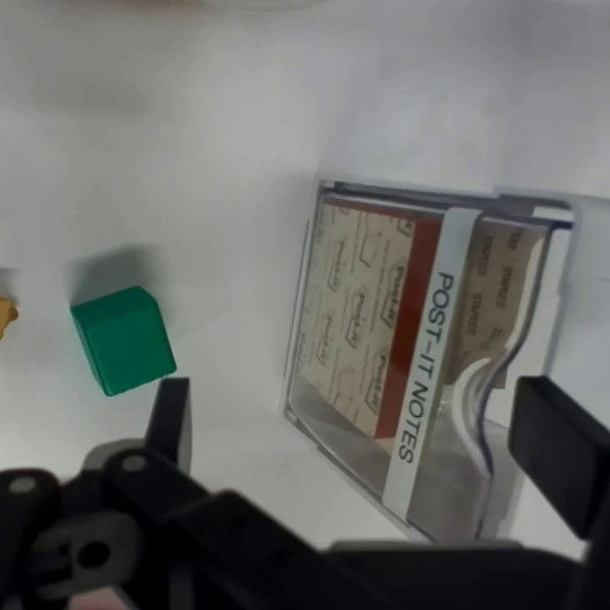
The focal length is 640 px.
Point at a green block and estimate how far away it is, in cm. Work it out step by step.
Position in the image: (122, 331)
Endpoints: (109, 294), (141, 384)
Size in the image = sqrt((141 - 109)^2 + (384 - 294)^2) = 96 px
Physical size ≈ 3.9 cm
Distance = focal length * physical size / size in the image = 640 * 3.9 / 96 = 26.0 cm
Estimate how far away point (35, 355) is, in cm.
25.6
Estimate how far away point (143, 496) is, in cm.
10.6
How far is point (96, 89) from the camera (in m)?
0.24
